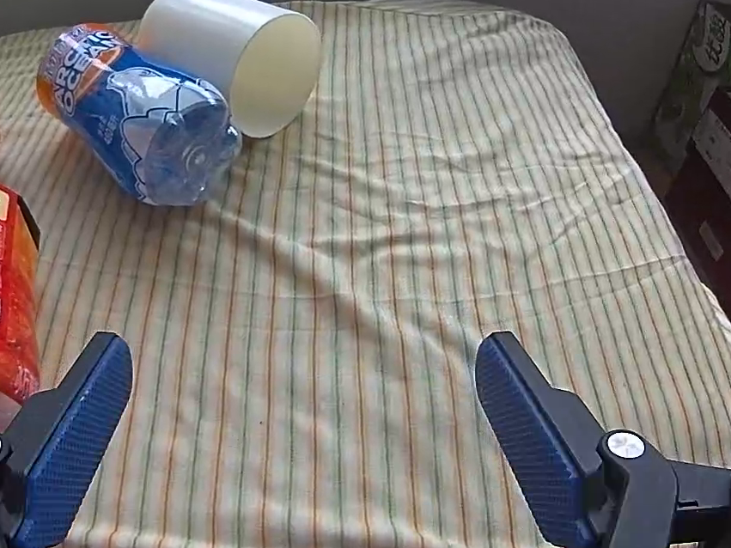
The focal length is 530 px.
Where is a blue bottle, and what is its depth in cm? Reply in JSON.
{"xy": [134, 116], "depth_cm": 22.2}
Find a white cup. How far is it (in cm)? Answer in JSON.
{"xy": [237, 56], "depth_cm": 25.1}
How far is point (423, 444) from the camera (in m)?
0.177
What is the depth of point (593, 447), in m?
0.069
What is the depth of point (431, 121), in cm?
30.6
